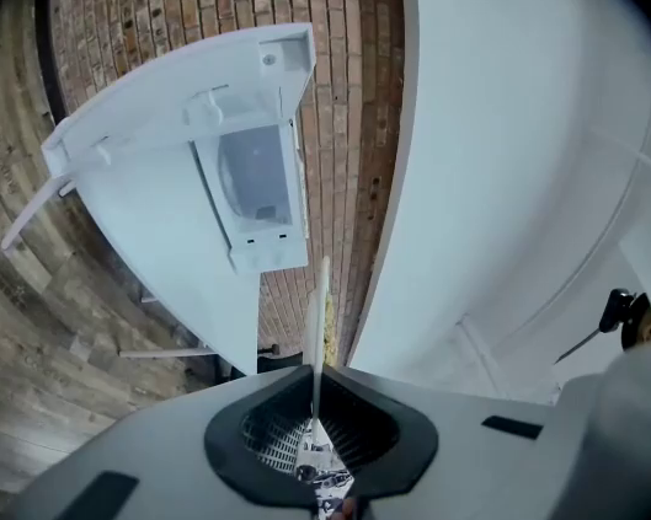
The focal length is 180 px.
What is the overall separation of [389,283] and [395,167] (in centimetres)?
66.9

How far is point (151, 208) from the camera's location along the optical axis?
23.4 centimetres

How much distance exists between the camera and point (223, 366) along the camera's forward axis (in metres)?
1.43

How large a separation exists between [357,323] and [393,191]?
4.110 ft

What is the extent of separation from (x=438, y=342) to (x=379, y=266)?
206.4cm

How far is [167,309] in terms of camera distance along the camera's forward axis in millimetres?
254

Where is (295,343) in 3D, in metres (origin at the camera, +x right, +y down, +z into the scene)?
(-0.287, 0.830, 1.721)

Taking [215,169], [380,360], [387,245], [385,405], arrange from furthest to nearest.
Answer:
[380,360] > [387,245] > [215,169] > [385,405]

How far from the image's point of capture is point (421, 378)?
9.515 ft

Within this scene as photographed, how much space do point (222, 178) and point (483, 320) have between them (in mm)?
2845

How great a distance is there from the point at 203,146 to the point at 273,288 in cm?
91.4

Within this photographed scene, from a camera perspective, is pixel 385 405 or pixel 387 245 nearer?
pixel 385 405

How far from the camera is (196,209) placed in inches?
15.37

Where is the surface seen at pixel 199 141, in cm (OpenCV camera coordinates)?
(-29.8, -29.4, 35.8)

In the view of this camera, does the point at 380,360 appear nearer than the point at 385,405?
No

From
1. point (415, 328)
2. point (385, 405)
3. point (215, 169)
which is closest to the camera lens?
point (385, 405)

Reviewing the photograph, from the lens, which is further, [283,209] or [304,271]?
[304,271]

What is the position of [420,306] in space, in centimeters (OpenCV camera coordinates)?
(77.6, 37.2, 141.6)

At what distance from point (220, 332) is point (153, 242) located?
0.29 m

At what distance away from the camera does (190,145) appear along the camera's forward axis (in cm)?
35.8

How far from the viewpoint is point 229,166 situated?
16.90 inches

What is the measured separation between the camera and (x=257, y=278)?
903mm

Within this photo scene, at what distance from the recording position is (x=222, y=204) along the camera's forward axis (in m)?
0.48
